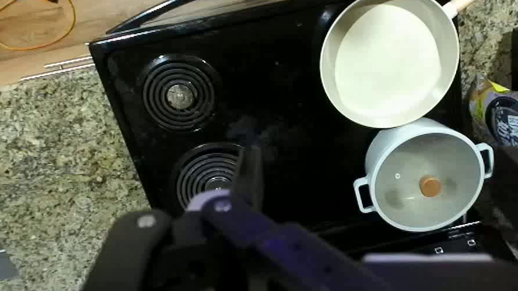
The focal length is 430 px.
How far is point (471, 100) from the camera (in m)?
1.081
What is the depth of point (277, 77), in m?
0.904
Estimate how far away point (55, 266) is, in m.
1.040
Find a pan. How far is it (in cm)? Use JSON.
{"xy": [388, 59], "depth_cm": 95.2}
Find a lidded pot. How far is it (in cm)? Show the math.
Location: (420, 175)
Edge pixels: (367, 151), (473, 202)
Apparent size = √((473 - 367)² + (202 - 151)²) = 118 px
Actual size ≈ 25.9 cm
Depth = focal length · actual size / apparent size = 430 · 25.9 / 118 = 94.4 cm
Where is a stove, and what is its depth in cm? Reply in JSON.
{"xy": [274, 88], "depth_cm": 91.1}
